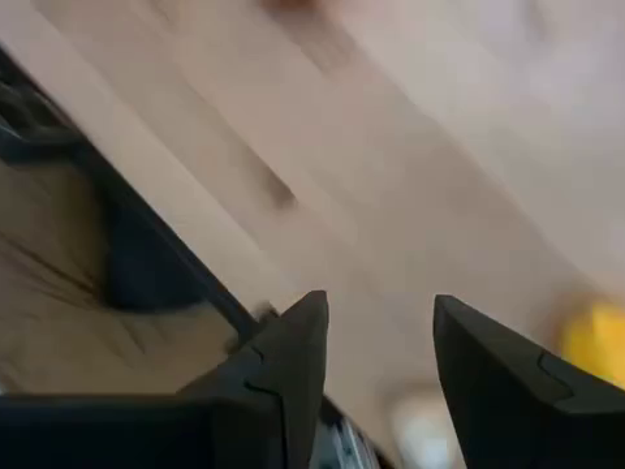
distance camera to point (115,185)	0.332 m.
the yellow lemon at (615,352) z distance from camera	0.191 m.
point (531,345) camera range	0.074 m.
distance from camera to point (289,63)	0.257 m.
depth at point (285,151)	0.274 m.
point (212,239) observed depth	0.314 m.
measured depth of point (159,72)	0.292 m.
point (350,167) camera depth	0.259 m.
